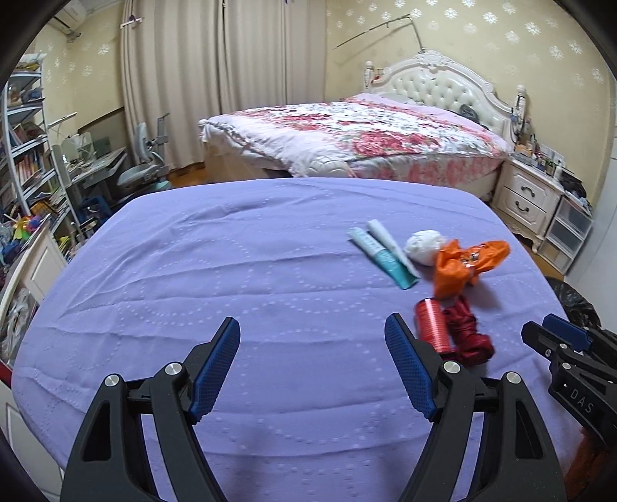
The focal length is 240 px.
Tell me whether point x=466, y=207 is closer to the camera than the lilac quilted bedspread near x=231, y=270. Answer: No
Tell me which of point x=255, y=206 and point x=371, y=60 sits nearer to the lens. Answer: Point x=255, y=206
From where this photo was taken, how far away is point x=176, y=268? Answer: About 24.1 cm
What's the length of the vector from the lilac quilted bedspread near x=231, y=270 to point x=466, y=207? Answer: About 37.9 cm
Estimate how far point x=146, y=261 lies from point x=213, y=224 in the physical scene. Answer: About 10.7 cm
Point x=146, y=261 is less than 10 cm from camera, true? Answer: No
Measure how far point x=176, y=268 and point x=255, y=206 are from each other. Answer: About 15.0 cm
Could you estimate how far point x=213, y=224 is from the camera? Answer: About 30.7 cm
